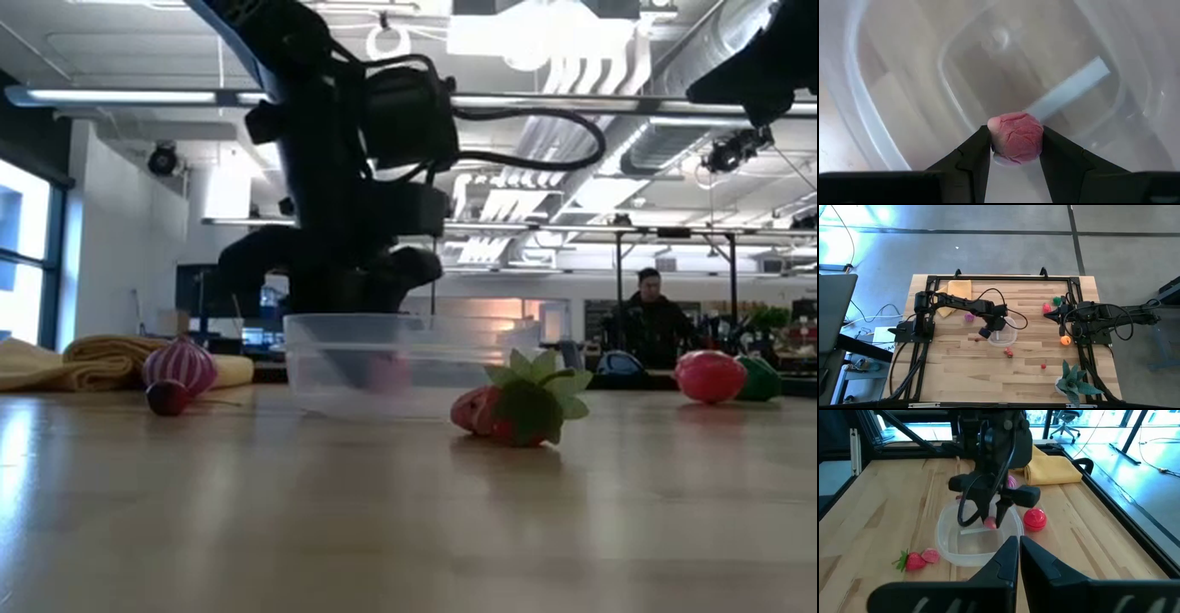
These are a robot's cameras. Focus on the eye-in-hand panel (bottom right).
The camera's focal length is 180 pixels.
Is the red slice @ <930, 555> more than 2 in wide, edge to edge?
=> no
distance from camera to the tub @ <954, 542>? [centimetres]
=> It's about 39.5 cm away.
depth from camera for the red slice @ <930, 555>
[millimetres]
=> 354 mm.
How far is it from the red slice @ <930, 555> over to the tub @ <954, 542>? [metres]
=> I'd say 0.057 m.
